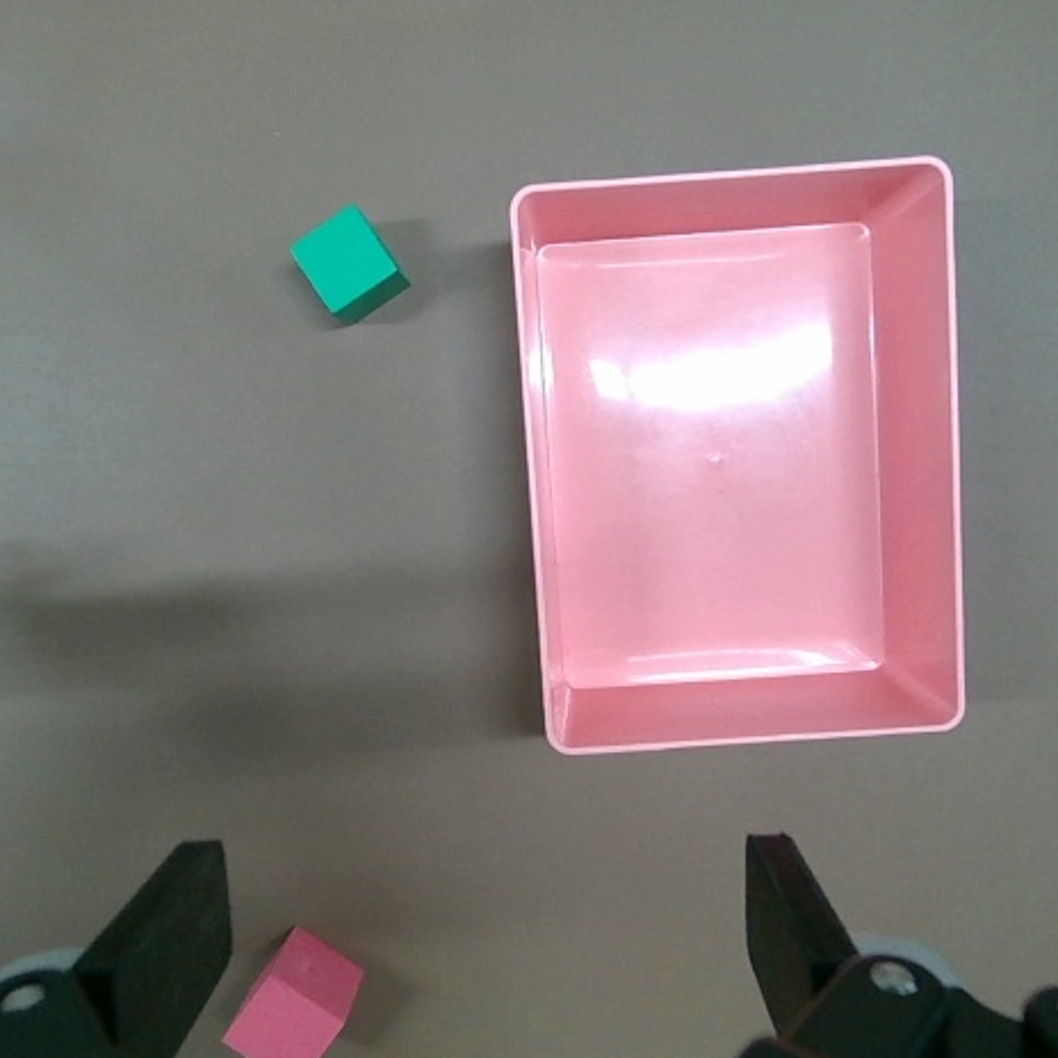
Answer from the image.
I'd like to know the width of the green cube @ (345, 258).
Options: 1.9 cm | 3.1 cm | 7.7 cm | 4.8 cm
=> 4.8 cm
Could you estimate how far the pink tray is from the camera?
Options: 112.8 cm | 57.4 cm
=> 57.4 cm
